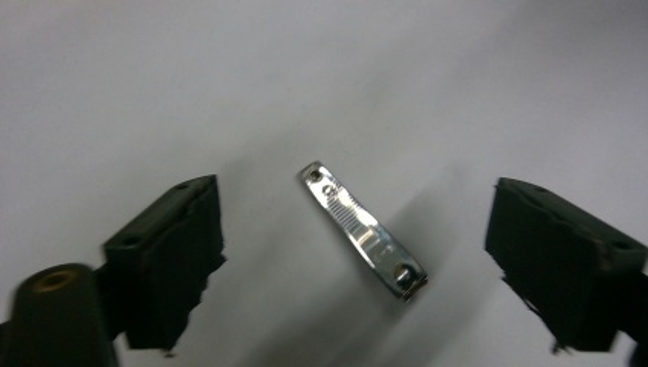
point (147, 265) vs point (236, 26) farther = point (236, 26)
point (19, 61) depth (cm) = 13.7
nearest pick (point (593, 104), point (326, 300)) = point (326, 300)
